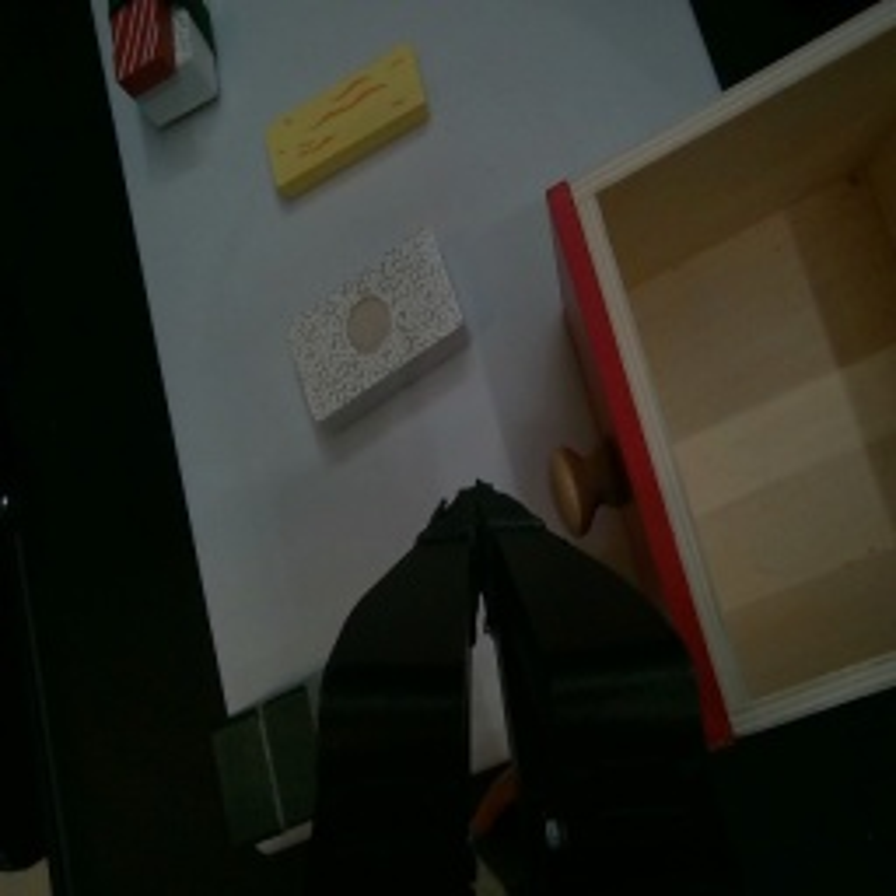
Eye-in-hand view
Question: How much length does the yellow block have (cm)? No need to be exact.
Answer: 7 cm.

